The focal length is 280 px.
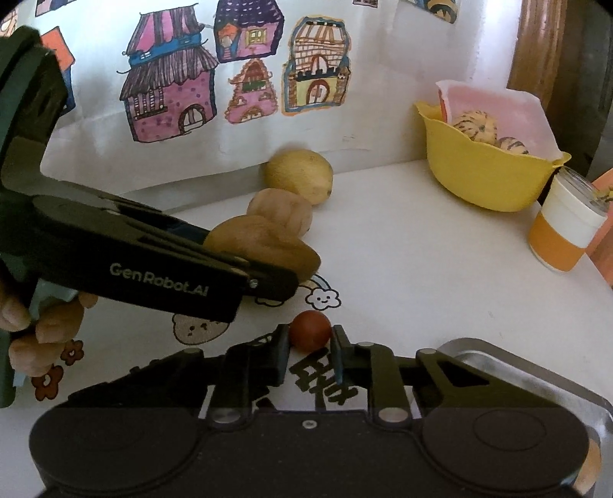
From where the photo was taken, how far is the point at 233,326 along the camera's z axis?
0.570 feet

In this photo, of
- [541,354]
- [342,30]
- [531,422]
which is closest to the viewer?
[531,422]

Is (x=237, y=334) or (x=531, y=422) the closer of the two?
(x=531, y=422)

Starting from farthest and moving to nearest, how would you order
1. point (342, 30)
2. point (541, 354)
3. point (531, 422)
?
point (342, 30) → point (541, 354) → point (531, 422)

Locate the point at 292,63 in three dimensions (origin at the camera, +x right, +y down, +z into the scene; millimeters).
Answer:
(-15, -179, 209)

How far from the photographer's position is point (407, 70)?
11.25 inches

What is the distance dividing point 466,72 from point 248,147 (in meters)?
0.383

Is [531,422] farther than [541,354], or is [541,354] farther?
[541,354]

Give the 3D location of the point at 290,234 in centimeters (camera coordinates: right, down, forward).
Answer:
(-1.1, -1.8, 17.7)

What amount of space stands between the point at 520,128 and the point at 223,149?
13.54 inches

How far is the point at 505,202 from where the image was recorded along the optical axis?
0.274 metres

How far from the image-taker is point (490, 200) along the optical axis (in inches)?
11.07

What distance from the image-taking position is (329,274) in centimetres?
21.4

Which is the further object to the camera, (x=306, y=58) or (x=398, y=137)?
(x=398, y=137)

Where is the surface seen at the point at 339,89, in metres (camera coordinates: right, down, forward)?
(0.031, -0.179, 0.255)

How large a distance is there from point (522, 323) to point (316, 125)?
273mm

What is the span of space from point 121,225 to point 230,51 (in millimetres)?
174

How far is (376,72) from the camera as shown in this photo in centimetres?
26.6

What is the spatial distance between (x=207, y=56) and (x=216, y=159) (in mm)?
93

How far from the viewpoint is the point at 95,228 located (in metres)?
0.070

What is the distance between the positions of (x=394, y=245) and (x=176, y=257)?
0.660 feet

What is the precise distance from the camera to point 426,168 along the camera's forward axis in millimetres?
380

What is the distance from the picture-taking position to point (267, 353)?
0.336 feet
